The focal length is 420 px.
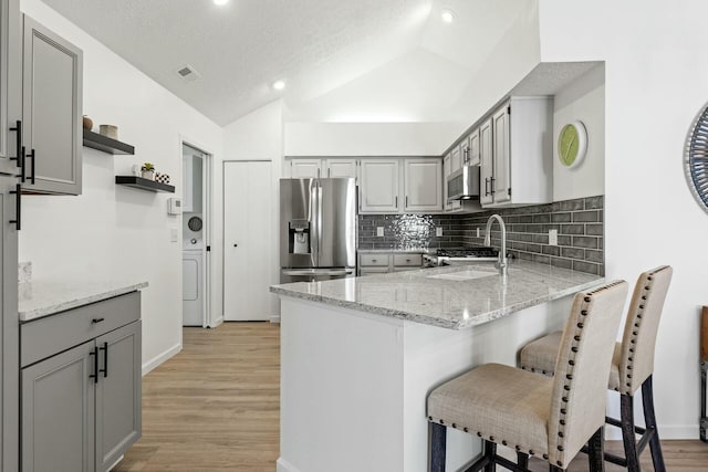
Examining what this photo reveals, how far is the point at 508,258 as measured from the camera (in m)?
3.65

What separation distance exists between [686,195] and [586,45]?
0.96 meters

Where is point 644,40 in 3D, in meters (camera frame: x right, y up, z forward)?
(1.54, 1.04, 2.26)

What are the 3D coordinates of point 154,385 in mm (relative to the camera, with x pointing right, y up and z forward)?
(-1484, -1110, 3158)

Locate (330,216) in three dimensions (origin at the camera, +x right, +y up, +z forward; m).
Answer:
(-0.27, 0.23, 4.82)

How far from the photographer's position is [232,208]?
206 inches

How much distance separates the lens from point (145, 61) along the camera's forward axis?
3229mm

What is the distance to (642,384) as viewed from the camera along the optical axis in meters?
1.84

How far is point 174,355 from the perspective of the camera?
390 centimetres

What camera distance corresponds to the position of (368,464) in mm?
1478

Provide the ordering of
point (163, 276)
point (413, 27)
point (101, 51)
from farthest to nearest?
point (413, 27) → point (163, 276) → point (101, 51)

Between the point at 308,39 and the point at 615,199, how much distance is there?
118 inches

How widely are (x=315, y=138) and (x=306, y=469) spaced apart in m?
4.22

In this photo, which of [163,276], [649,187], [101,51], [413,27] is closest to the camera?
[649,187]

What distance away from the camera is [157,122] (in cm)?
362

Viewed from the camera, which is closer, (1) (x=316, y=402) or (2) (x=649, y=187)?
(1) (x=316, y=402)

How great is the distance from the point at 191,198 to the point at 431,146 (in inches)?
121

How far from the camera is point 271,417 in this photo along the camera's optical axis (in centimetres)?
261

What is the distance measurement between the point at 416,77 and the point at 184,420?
4.83 m

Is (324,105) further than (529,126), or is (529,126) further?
(324,105)

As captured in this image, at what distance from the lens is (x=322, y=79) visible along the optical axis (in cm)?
518

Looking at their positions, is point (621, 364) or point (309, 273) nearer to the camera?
point (621, 364)

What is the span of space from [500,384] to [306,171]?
4276mm
